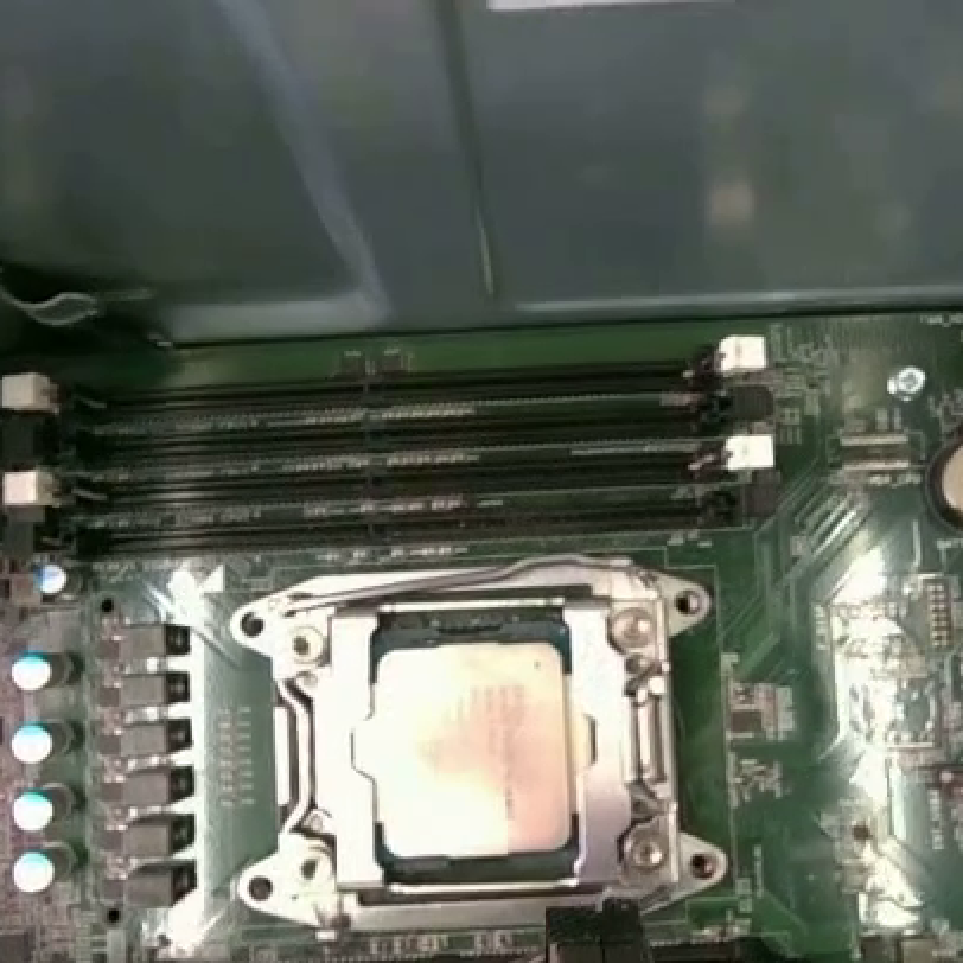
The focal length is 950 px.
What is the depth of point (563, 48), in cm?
11.6
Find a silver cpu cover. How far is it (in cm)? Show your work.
Pixel: (480, 764)
Endpoints: (279, 757), (672, 732)
Size in pixels = √((672 − 279)² + (757 − 732)²) = 394 px
Physical size ≈ 8.2 cm
Distance from the camera = focal length × physical size ÷ size in pixels = 950 × 8.2 ÷ 394 = 19.8 cm
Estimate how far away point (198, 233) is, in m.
0.17
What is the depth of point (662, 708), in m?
0.20
